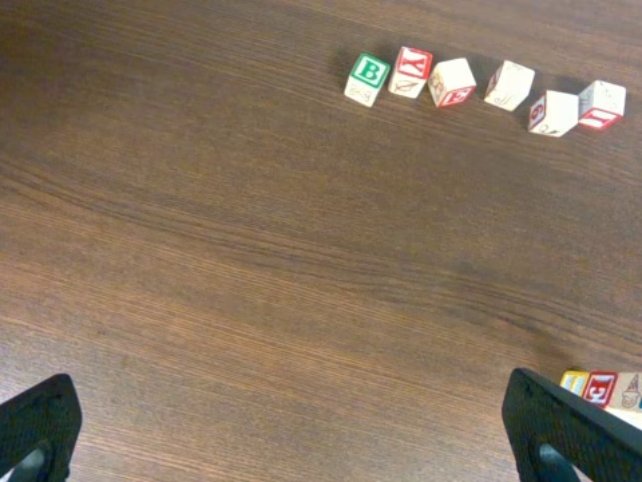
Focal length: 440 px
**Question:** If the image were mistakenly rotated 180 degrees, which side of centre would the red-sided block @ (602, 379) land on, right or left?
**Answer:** left

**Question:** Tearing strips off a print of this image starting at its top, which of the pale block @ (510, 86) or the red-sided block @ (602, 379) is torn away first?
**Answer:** the pale block

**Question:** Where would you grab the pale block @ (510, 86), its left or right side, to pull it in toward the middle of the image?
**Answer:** left

